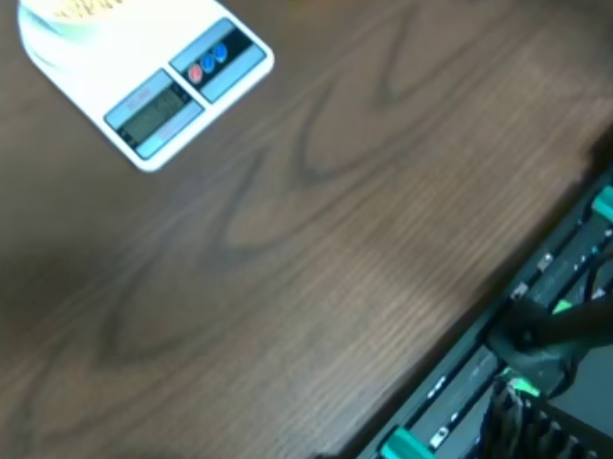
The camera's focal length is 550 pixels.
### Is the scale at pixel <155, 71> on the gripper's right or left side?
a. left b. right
a

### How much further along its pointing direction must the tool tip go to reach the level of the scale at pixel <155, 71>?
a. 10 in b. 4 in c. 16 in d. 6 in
c

